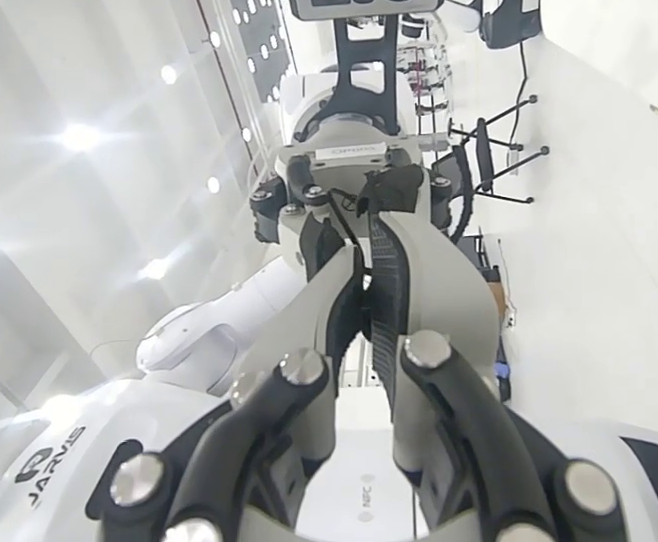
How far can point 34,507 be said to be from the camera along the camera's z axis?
1.334ft

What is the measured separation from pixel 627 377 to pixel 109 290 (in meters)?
6.11

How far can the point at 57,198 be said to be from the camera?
5741mm

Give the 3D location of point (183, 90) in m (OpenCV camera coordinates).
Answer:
(-2.315, -2.955, 7.235)

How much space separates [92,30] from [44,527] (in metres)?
7.26

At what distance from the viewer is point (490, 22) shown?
252.0 cm

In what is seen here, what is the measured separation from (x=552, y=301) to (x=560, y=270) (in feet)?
1.04

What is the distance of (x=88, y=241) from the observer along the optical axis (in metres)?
6.06

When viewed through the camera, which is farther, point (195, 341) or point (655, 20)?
point (195, 341)

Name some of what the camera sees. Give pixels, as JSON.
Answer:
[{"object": "thin black zip tie", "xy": [346, 225]}]

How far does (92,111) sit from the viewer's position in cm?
606.0

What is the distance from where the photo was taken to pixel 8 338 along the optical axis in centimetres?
557.7

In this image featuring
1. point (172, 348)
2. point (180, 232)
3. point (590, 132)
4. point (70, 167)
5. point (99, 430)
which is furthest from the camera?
point (180, 232)

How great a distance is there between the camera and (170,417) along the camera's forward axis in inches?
18.89

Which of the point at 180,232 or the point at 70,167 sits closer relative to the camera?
the point at 70,167

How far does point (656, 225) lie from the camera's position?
1565 millimetres

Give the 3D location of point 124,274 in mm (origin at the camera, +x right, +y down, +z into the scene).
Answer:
(-2819, 16, 6497)

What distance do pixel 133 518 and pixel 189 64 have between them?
27.130ft
